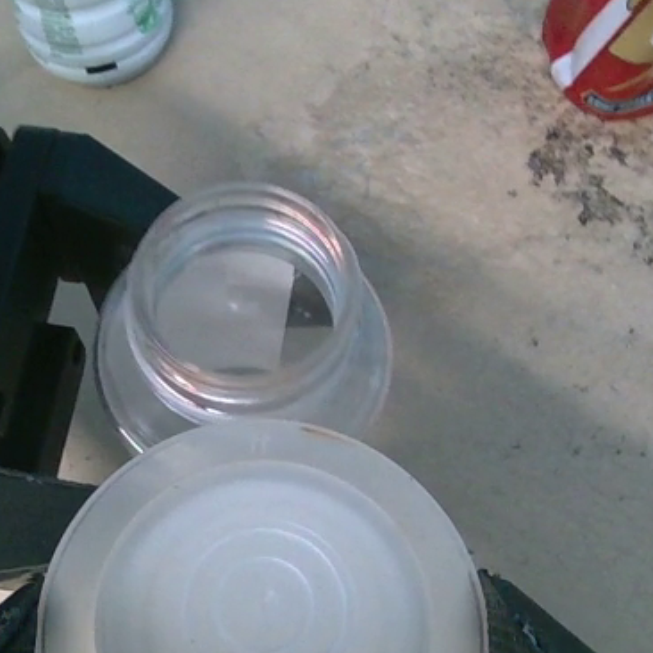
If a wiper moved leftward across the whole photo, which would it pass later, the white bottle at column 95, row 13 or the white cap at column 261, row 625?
the white bottle
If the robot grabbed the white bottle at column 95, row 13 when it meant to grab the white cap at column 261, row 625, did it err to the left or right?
left
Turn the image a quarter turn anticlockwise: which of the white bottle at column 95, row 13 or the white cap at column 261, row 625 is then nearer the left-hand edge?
the white bottle
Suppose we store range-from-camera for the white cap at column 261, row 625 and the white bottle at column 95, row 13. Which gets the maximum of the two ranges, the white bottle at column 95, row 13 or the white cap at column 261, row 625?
the white bottle
